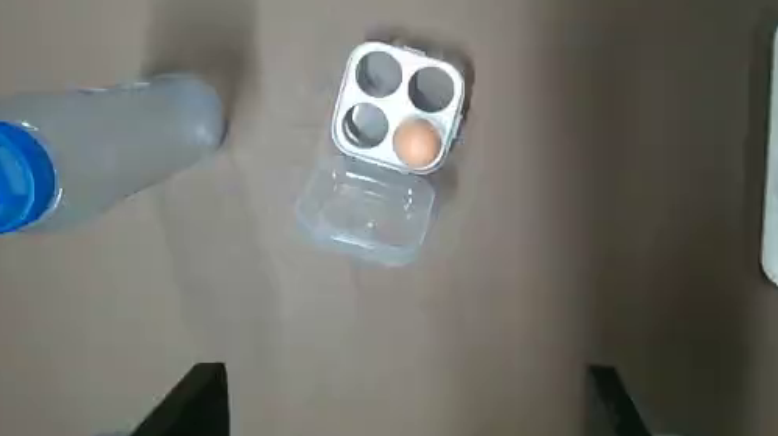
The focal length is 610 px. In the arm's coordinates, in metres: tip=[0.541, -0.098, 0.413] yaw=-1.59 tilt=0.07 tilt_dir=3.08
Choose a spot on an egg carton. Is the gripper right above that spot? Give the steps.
Egg carton: pixel (393, 84)
Where the gripper would land: (441, 150)
Offset right in the image ≈ -0.043 m
Offset up in the image ≈ 0.055 m
Image right, in the arm's axes = (cos(yaw), sin(yaw)) = (cos(-1.59), sin(-1.59)) = (-0.019, -1.000)
Image up, in the arm's axes = (-sin(yaw), cos(yaw)) = (1.000, -0.019)
Move = offset right * image right + offset up * image up = -0.043 * (-0.019, -1.000) + 0.055 * (1.000, -0.019) = (0.056, 0.042) m
Target = tip + move = (0.541, -0.098) + (0.056, 0.042) = (0.597, -0.056) m
Length of the move = sqrt(0.056^2 + 0.042^2) = 0.070 m
Lined up (within 0.02 m)? 0.070 >= 0.02, so no
